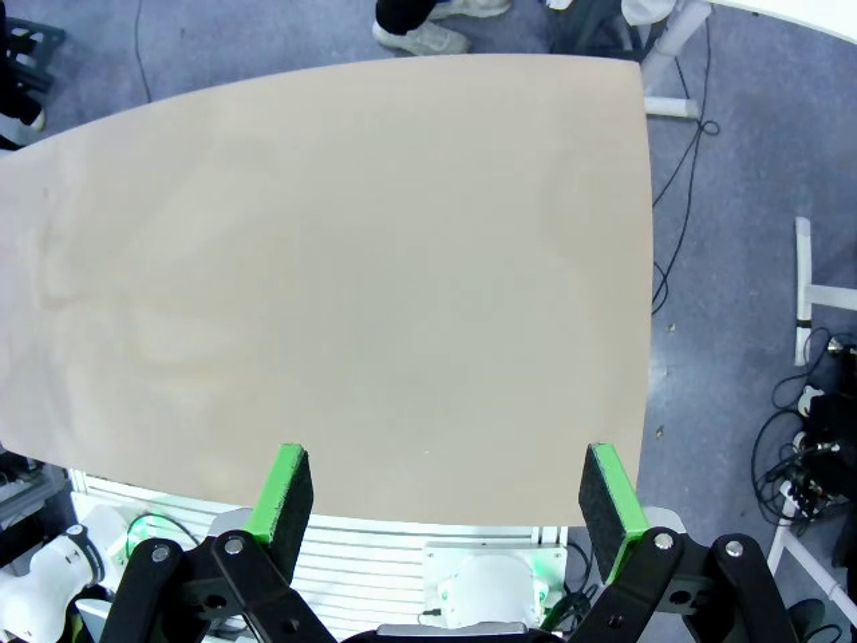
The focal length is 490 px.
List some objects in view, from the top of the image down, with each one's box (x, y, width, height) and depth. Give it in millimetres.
white metal table leg: [641, 0, 70, 119], 711 mm
white sneaker: [372, 21, 98, 35], 1292 mm
black cable: [652, 21, 68, 295], 1289 mm
white metal table leg: [794, 217, 17, 149], 1262 mm
white metal table leg: [805, 284, 52, 27], 1066 mm
black cable: [750, 409, 53, 116], 1411 mm
black cable: [763, 445, 74, 37], 1364 mm

